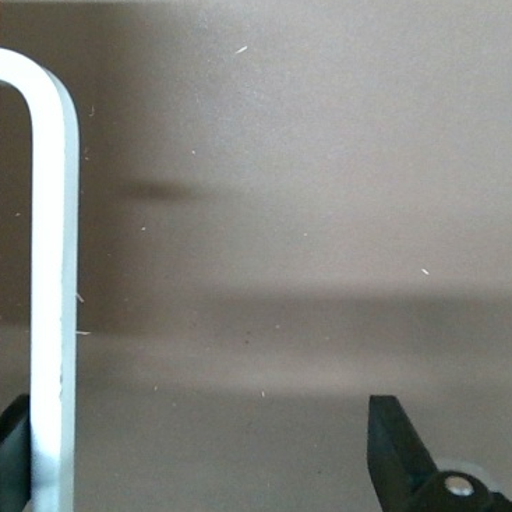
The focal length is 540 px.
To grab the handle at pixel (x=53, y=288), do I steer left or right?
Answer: It's left for the handle at pixel (x=53, y=288).
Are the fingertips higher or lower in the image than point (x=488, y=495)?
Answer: In the image, the fingertips appear higher than point (x=488, y=495).
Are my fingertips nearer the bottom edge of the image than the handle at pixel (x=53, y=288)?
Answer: Yes.
